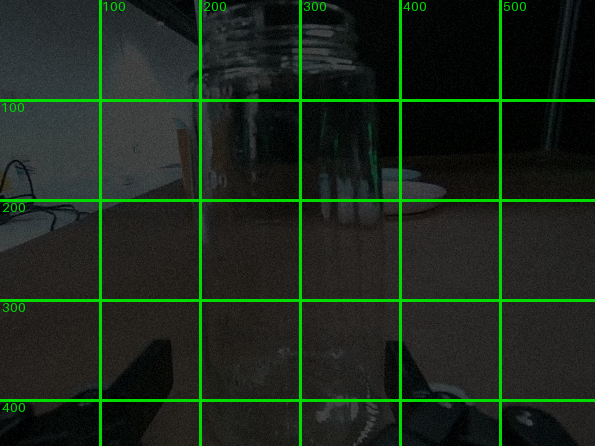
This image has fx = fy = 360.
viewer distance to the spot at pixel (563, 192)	58.7 cm.
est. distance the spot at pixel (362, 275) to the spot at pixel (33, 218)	63.2 cm.
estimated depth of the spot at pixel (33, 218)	60.5 cm.
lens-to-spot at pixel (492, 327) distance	22.7 cm.
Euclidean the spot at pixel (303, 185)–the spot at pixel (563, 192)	63.5 cm.
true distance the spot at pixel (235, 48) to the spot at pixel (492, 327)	21.8 cm.
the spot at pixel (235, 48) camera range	11.4 cm.
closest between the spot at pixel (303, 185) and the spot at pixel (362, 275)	The spot at pixel (303, 185).
